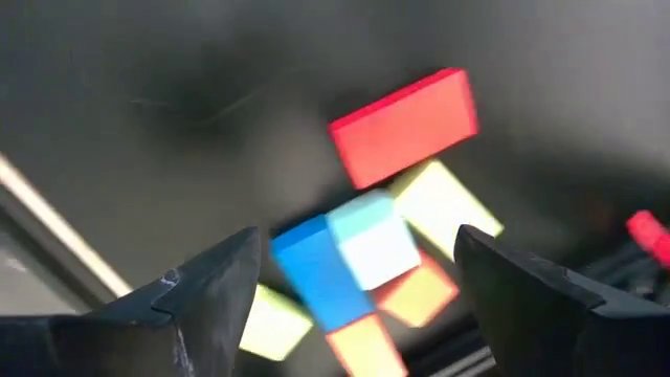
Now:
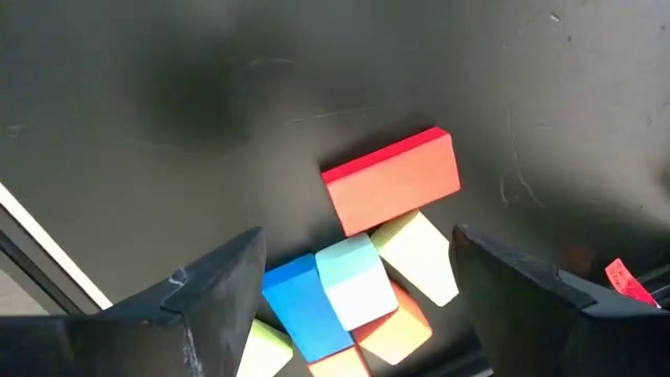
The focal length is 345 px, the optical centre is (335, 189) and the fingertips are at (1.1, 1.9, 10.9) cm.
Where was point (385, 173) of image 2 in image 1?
[398, 117]
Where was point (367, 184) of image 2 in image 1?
[379, 130]
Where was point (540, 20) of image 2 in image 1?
out of view
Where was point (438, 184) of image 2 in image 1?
[453, 128]
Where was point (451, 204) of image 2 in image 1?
[467, 154]
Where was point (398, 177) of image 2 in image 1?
[412, 121]
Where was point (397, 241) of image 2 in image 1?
[412, 191]
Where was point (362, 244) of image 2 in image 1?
[376, 199]
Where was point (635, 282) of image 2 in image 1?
[663, 235]
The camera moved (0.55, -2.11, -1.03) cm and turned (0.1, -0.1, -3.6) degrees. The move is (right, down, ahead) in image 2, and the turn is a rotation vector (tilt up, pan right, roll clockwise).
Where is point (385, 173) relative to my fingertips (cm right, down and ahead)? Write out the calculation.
Same point in image 1: (398, 117)
Lens distortion: small
Corrected for the turn = (398, 117) rotated by (-0.1, 0.1, 3.6) degrees = (403, 122)
Parallax in y = 122 - 173 = -51 px
Pixels from centre = 122 - 189 = -67 px
Depth = (focal length × move down - pixels from centre × move ahead) / parallax = (345 × (-2.11) - (-67) × (-1.03)) / (-51) = (-727.95 - 69.01) / (-51) = -796.96 / (-51) = 15.6 cm
Right of the camera = (x - centre x) × depth / focal length = (385 - 335) × 15.6 / 345 = 2.3 cm
Down from the camera = (y - centre y) × depth / focal length = (173 - 189) × 15.6 / 345 = -0.7 cm
From the fingertips = (right, down, depth) - fingertips = (2.3, -0.7, 15.6) - (1.1, 1.9, 10.9) = (1.2, -2.6, 4.7) cm
Is that point where the fingertips would close? no
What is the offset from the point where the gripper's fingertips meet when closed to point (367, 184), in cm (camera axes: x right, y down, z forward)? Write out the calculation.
Same point in image 1: (379, 130)
Lens distortion: small
Corrected for the turn = (379, 130) rotated by (-0.1, 0.1, 3.6) degrees = (383, 134)
Parallax in y = 134 - 184 = -50 px
Pixels from centre = 134 - 189 = -55 px
Depth = (focal length × move down - pixels from centre × move ahead) / parallax = (345 × (-2.11) - (-55) × (-1.03)) / (-50) = (-727.95 - 56.65) / (-50) = -784.6 / (-50) = 15.7 cm
Right of the camera = (x - centre x) × depth / focal length = (367 - 335) × 15.7 / 345 = 1.5 cm
Down from the camera = (y - centre y) × depth / focal length = (184 - 189) × 15.7 / 345 = -0.2 cm
From the fingertips = (right, down, depth) - fingertips = (1.5, -0.2, 15.7) - (1.1, 1.9, 10.9) = (0.4, -2.1, 4.8) cm
Is that point where the fingertips would close? no
